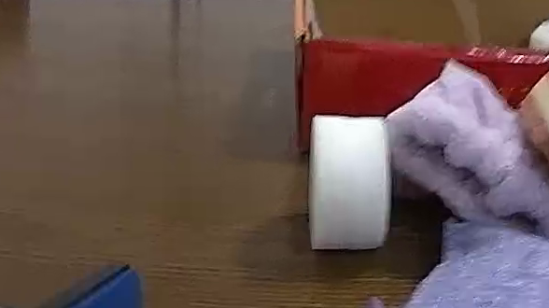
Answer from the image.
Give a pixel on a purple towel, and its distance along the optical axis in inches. x=472, y=162, 11 inches
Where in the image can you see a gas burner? Can't see any gas burner
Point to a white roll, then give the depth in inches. x=351, y=183, 11 inches
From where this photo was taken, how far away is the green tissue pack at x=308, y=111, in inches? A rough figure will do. No green tissue pack visible
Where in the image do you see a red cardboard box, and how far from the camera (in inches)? x=370, y=83, 16 inches
